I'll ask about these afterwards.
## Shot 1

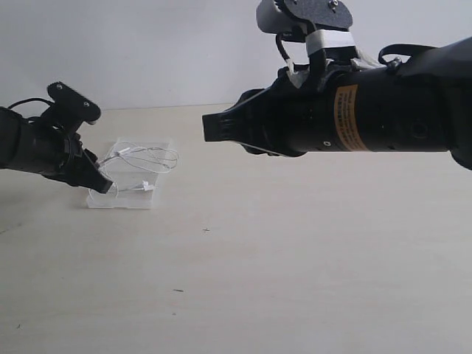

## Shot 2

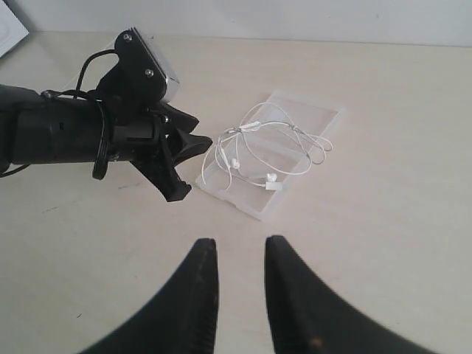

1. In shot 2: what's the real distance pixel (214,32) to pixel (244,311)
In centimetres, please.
Roughly 53.8 centimetres
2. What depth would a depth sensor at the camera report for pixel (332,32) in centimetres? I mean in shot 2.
Roughly 58.2 centimetres
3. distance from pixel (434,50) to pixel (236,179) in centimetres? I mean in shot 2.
Roughly 32.9 centimetres
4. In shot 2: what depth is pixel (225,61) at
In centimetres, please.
Roughly 65.8 centimetres
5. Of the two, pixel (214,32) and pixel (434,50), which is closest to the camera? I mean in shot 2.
Pixel (434,50)
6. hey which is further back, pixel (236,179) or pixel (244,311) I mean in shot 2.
Pixel (236,179)
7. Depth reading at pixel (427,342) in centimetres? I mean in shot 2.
Roughly 29.5 centimetres
